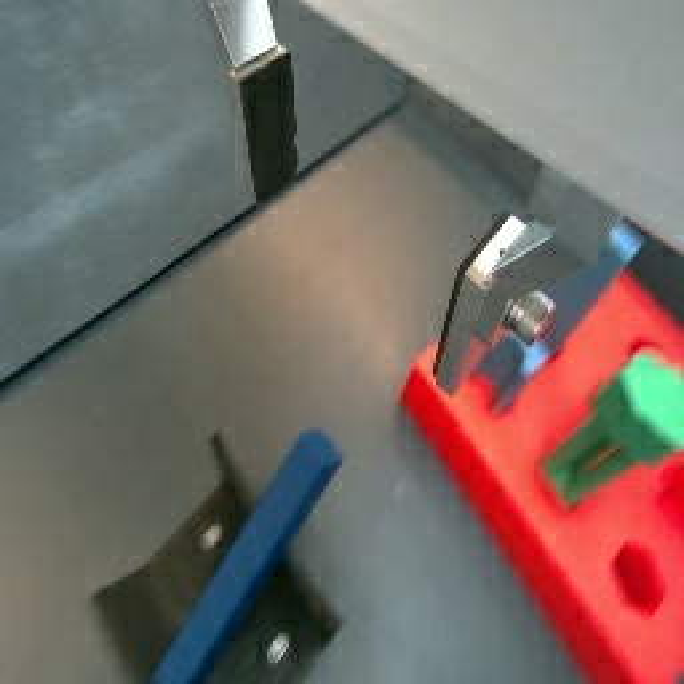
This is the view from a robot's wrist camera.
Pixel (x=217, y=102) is 6.5 cm above the table.
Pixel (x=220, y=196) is 2.2 cm above the table.
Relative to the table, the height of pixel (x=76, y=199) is 5.8 cm.
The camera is 33.8 cm above the table.
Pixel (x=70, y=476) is 0.0 cm above the table.
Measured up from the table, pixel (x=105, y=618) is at 3.7 cm.
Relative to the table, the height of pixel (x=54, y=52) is 11.6 cm.
